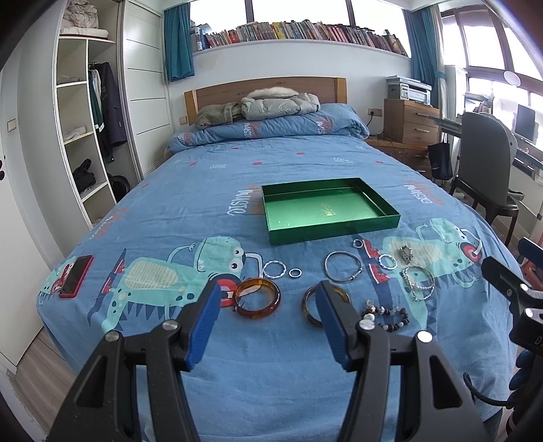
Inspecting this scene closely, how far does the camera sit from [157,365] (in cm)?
5.0

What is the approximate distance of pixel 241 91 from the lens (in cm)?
165.8

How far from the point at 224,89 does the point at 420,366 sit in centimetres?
216.2

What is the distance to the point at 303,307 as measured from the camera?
294 millimetres

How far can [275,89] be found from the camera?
142.8 cm

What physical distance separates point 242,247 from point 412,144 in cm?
200.6

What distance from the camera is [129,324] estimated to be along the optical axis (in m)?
0.28

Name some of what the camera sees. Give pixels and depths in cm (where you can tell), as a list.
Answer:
- dark brown bangle [310, 304]
- red phone [76, 276]
- wardrobe [85, 119]
- beaded bracelet [387, 316]
- dark pendant [405, 254]: 35.1 cm
- amber bangle [257, 298]

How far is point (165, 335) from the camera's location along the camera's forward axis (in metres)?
0.07

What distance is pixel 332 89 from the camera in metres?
1.61

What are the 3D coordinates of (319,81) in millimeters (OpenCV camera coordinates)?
(480, -1393, 1573)

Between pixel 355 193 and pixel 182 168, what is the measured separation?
84.2 centimetres

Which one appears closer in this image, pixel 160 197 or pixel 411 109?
pixel 160 197

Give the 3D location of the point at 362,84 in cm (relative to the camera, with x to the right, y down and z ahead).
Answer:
(95.1, -146.6, 158.9)

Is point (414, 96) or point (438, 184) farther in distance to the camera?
point (438, 184)

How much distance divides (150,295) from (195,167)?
765mm

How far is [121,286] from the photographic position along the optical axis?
13.92 inches

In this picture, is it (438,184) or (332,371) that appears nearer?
(332,371)
